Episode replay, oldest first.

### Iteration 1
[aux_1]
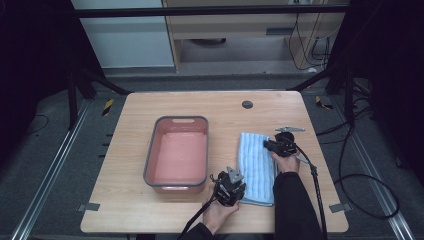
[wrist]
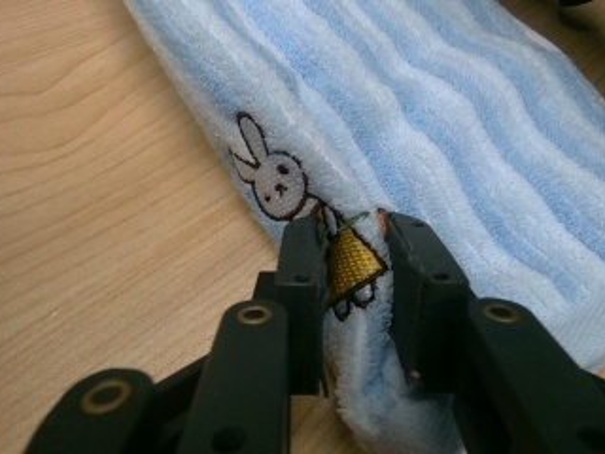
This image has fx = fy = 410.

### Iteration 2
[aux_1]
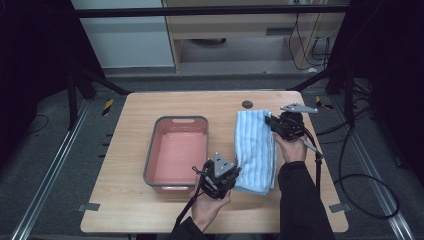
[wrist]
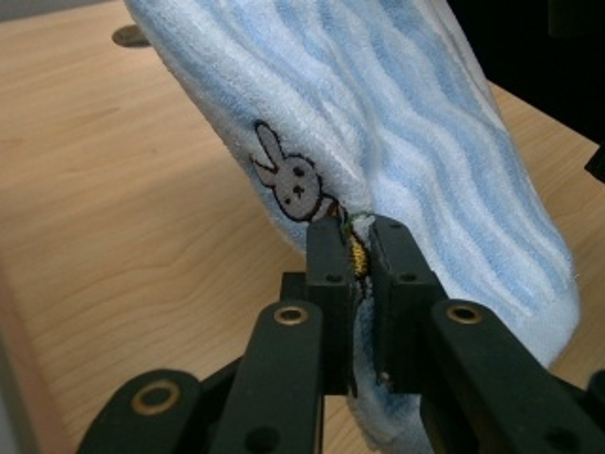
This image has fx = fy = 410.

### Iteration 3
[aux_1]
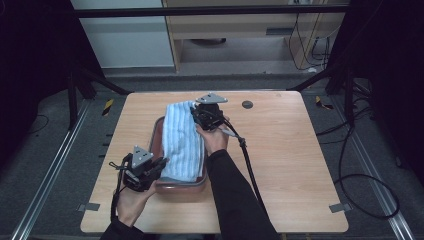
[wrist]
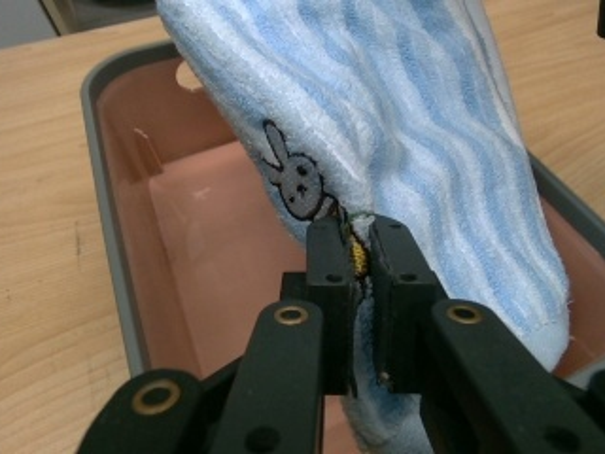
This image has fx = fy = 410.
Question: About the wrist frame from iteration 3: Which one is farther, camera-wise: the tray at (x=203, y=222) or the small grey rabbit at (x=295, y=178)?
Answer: Depth comparison of the tray at (x=203, y=222) and the small grey rabbit at (x=295, y=178): the farther is the tray.

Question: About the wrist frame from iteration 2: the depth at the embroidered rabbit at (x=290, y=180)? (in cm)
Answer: The z-distance from the camera to the embroidered rabbit at (x=290, y=180) is 11.9 cm.

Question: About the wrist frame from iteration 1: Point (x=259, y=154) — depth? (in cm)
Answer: The camera sees point (x=259, y=154) at a depth of 9.9 cm.

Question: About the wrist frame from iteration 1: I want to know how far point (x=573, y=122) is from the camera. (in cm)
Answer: Point (x=573, y=122) is at a depth of 13.7 cm.

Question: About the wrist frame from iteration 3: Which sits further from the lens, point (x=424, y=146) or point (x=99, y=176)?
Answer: Between point (x=99, y=176) and point (x=424, y=146), the object deeper in the scene is point (x=99, y=176).

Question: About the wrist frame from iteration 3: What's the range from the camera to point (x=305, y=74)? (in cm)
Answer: From where the picture was taken, point (x=305, y=74) is about 12.2 cm away.

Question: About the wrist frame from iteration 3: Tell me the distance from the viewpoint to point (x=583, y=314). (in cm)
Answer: The distance from the camera to point (x=583, y=314) is 18.2 cm.

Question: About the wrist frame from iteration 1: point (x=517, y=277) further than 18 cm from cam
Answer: no

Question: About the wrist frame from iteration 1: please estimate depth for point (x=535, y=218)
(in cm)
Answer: The camera is separated from point (x=535, y=218) by 10.9 cm.

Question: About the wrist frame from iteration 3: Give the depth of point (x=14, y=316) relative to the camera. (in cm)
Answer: The depth at point (x=14, y=316) is 25.1 cm.

